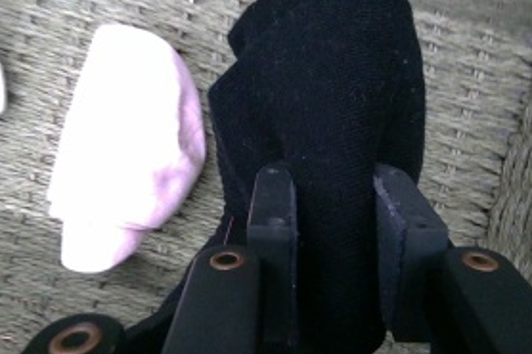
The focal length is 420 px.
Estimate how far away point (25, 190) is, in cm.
21.2
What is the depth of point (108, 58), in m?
0.18
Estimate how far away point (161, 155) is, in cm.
17.9
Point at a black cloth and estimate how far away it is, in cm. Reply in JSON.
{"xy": [316, 100], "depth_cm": 9.4}
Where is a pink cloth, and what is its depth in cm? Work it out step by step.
Position in the image: (131, 155)
Edge pixels: (94, 269), (164, 43)
Apparent size = sqrt((164 - 94)^2 + (269 - 43)^2) = 237 px
Real size ≈ 10.1 cm
Distance = focal length * real size / apparent size = 420 * 10.1 / 237 = 17.9 cm
